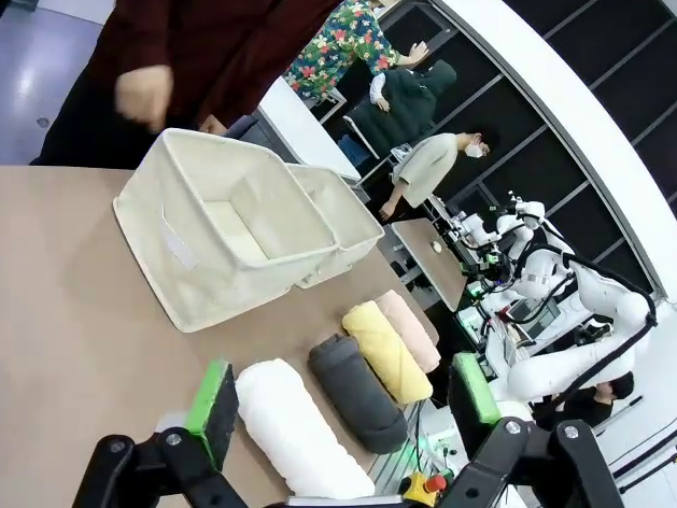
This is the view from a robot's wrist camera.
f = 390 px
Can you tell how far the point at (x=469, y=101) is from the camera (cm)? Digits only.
416.7
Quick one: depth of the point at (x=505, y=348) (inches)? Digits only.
98.7
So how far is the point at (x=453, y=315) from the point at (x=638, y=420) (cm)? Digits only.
182.6
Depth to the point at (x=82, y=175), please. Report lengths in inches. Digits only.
17.8
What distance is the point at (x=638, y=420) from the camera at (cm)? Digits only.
211.9
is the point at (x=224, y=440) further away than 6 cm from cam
Yes
